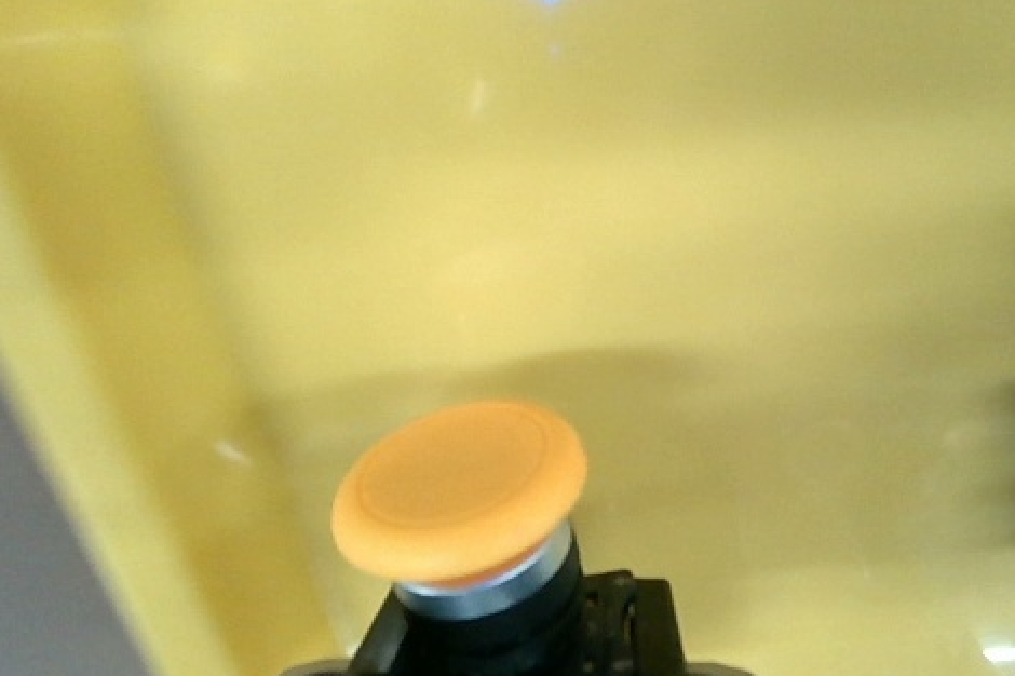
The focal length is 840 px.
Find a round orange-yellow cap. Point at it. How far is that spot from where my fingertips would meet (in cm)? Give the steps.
Where the fingertips would meet: at (537, 629), depth ≈ 16.4 cm
Round orange-yellow cap: at (454, 495), depth ≈ 12.5 cm
Ahead = object depth - fingertip depth = 12.5 - 16.4 = -3.9 cm
Right of the fingertips ≈ -1.0 cm
Down from the fingertips ≈ -3.4 cm
Total distance = sqrt(ahead^2 + right^2 + down^2) = sqrt((-3.9)^2 + (-1.0)^2 + (-3.4)^2) = 5.3 cm
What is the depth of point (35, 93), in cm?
12.8
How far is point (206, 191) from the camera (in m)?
0.150
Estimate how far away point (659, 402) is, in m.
0.171
